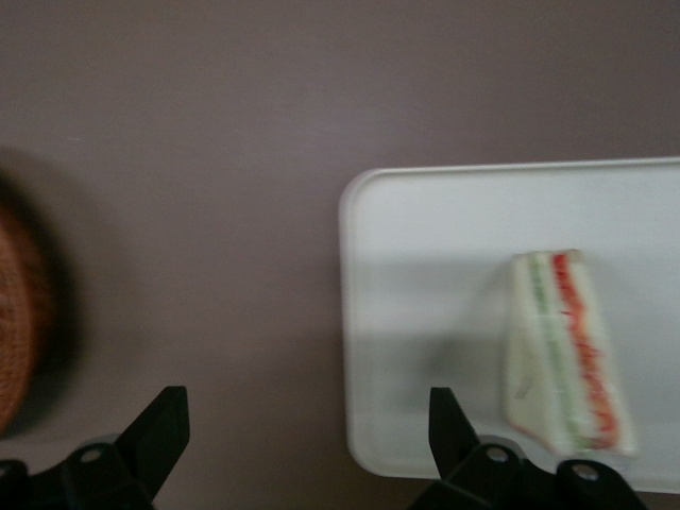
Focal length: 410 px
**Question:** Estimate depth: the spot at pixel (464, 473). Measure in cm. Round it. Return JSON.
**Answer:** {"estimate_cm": 10}

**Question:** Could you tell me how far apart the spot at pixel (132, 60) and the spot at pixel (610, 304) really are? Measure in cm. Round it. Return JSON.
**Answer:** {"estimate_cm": 44}

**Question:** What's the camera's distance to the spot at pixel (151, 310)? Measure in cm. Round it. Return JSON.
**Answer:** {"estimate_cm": 38}

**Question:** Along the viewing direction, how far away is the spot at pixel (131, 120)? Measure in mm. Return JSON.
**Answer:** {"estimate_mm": 355}

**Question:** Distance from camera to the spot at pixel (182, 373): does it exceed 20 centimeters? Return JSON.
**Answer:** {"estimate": true}

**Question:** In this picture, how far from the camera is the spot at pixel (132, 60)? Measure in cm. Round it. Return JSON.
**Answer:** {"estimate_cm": 35}

